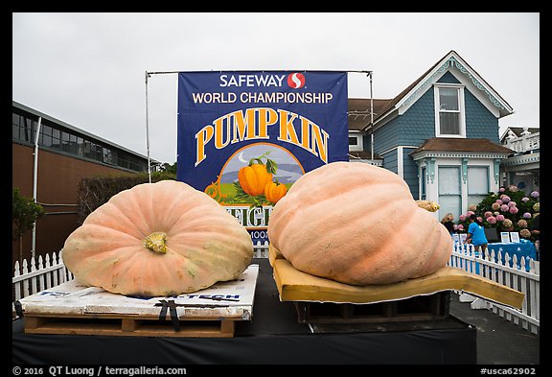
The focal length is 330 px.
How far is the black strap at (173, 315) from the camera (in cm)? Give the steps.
Edges: (170, 300), (175, 331)
Physical span ~ 19.2 cm
Apparent span = sqrt((175 - 170)**2 + (331 - 300)**2) = 31 px
Depth = focal length * physical span / apparent span = 330 * 19.2 / 31 = 204.4 cm
